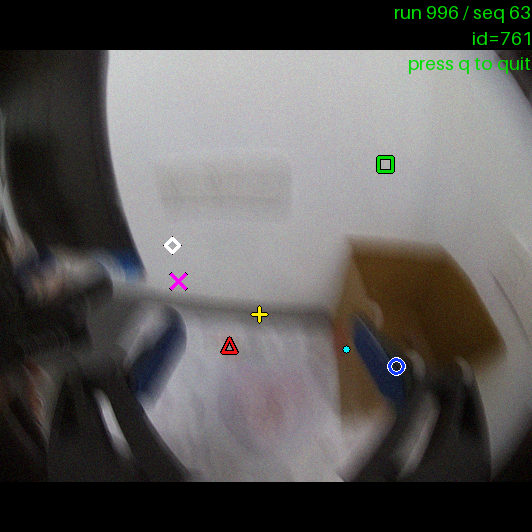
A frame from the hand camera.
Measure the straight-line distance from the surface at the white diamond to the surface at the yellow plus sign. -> about 27.4 centimetres
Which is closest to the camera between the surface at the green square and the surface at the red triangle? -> the surface at the green square
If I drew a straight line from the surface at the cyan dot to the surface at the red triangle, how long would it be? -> about 24.8 centimetres
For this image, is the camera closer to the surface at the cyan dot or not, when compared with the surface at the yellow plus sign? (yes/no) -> yes
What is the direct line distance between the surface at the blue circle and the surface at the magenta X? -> about 52.3 centimetres
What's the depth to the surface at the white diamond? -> about 42.8 centimetres
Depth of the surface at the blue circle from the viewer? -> about 6.2 centimetres
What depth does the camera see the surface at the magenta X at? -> about 50.0 centimetres
